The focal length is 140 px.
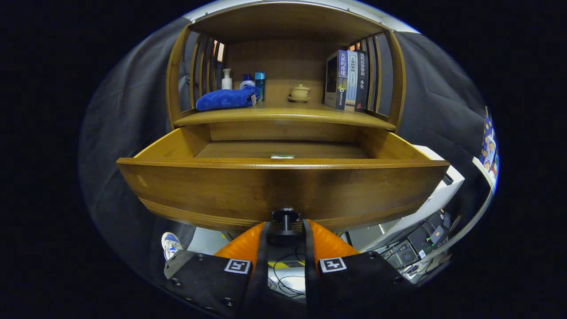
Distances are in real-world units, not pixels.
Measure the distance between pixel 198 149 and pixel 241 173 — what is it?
330mm

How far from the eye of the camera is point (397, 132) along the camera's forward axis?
28.1 centimetres

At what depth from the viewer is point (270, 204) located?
5.58 inches

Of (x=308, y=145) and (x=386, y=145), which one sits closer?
(x=386, y=145)

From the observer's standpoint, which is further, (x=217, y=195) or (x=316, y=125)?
(x=316, y=125)

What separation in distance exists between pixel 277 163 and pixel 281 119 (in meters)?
0.181

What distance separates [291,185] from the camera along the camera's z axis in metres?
0.129

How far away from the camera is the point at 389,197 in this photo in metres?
0.146

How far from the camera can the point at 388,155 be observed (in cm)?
27.8

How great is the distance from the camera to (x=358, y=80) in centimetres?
34.0

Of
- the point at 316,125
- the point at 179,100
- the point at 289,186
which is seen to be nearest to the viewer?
the point at 289,186

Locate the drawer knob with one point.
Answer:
(285, 215)

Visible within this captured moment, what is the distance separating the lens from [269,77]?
51.0cm

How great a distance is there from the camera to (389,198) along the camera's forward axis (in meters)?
0.146

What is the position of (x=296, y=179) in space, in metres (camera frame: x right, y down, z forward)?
(0.007, 0.018, 0.125)

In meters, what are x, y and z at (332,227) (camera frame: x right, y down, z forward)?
(0.058, 0.098, 0.159)

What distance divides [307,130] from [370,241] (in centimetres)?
59.1

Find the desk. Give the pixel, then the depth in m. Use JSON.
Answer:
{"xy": [283, 116], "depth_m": 0.270}

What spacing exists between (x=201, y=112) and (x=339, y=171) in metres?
0.407
